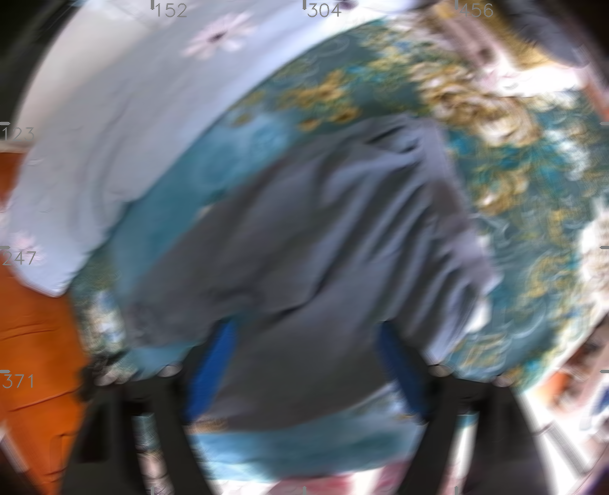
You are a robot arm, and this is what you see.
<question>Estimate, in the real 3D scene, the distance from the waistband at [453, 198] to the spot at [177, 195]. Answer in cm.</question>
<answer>46.1</answer>
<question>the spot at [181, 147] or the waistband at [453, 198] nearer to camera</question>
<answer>waistband at [453, 198]</answer>
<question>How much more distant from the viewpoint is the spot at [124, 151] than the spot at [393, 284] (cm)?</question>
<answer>10.7</answer>
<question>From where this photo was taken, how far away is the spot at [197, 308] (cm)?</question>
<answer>38.0</answer>
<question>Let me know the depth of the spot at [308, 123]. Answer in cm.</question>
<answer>31.7</answer>
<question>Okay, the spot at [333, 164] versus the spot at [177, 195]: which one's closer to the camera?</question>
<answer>spot at [333, 164]</answer>
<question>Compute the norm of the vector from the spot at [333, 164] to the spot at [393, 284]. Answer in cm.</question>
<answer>17.6</answer>
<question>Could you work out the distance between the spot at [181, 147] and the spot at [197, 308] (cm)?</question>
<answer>31.7</answer>
